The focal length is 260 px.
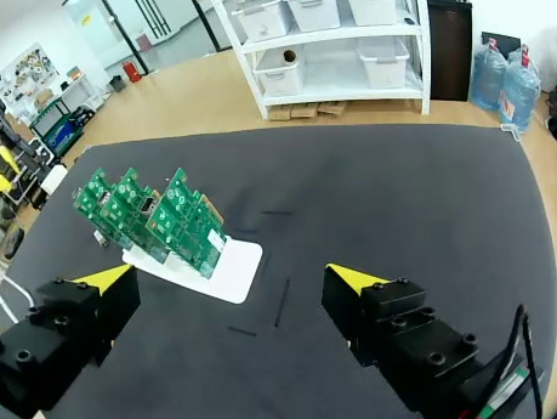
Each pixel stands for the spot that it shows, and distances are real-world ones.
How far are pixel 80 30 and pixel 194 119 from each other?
383.7 cm

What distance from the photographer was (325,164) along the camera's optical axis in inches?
14.64

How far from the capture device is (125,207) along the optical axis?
9.49 inches

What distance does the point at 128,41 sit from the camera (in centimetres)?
298.6

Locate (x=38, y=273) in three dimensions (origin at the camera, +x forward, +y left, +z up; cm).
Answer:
(38.9, 54.6, -18.0)

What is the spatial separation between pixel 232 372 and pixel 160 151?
479mm

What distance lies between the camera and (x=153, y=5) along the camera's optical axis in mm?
2449

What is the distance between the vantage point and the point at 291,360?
23.1cm

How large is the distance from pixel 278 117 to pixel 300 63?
41.0 centimetres

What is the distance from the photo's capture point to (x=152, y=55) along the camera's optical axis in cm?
322.8

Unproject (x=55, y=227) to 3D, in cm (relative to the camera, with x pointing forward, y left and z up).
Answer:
(47.4, 56.3, -6.9)

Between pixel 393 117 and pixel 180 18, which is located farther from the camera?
pixel 180 18

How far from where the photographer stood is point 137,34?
289.3 centimetres

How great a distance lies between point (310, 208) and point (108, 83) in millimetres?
5246

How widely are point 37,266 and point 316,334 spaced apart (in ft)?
2.08

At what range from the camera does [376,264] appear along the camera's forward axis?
0.27 metres

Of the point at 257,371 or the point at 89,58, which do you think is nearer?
the point at 257,371

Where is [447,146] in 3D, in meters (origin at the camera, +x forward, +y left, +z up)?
(0.323, -0.263, 0.084)

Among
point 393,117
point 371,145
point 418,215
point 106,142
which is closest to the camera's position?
point 418,215

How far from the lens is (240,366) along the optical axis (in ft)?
0.78

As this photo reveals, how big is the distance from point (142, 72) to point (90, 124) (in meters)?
1.34

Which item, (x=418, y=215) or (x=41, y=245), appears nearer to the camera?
(x=418, y=215)

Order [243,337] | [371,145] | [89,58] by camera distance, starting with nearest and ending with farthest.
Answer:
1. [243,337]
2. [371,145]
3. [89,58]
